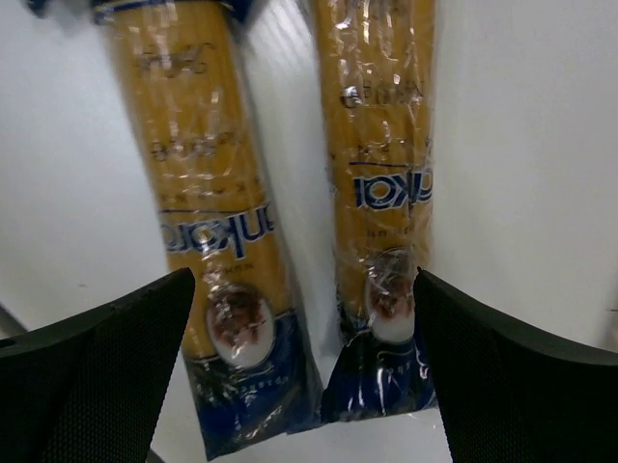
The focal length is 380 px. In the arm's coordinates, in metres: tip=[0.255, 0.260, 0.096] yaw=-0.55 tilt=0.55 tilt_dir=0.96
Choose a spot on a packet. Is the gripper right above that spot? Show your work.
Packet: at (374, 43)
Going straight down, the gripper lands at: (303, 218)
Error right in the image ≈ 0.031 m
Error up in the image ≈ 0.091 m
Image right, in the arm's axes = (cos(yaw), sin(yaw)) = (cos(-0.55), sin(-0.55)) = (0.853, -0.523)
Image up, in the arm's axes = (-sin(yaw), cos(yaw)) = (0.523, 0.853)
Move = error right · image right + error up · image up = 0.031 · (0.853, -0.523) + 0.091 · (0.523, 0.853) = (0.074, 0.061) m
Goal = tip + move = (0.255, 0.260) + (0.074, 0.061) = (0.329, 0.321) m
Distance to move = √(0.074² + 0.061²) = 0.096 m
Lined up (within 0.02 m)? 0.096 ≥ 0.02, so no
